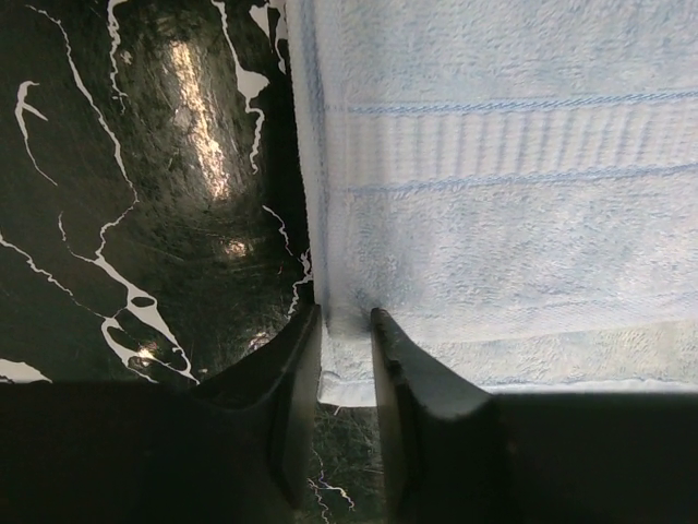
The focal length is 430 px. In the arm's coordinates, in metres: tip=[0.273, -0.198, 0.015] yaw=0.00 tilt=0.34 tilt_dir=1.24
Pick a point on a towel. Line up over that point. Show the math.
Towel: at (500, 150)
Where the gripper would land: (344, 317)
Gap right in the picture ~ 0.042 m
Gap up in the picture ~ 0.061 m
Picture right, in the arm's axes = (cos(yaw), sin(yaw)) = (cos(0.00), sin(0.00)) = (1.000, 0.000)
Picture up, in the arm's axes = (-sin(yaw), cos(yaw)) = (0.000, 1.000)
Move = gap right * picture right + gap up * picture up = 0.042 * (1.000, 0.000) + 0.061 * (0.000, 1.000) = (0.042, 0.061) m
Target = tip + move = (0.273, -0.198) + (0.042, 0.061) = (0.315, -0.137) m
Distance to move = sqrt(0.042**2 + 0.061**2) = 0.074 m
Lined up before the move (within 0.02 m)? 0.074 >= 0.02, so no
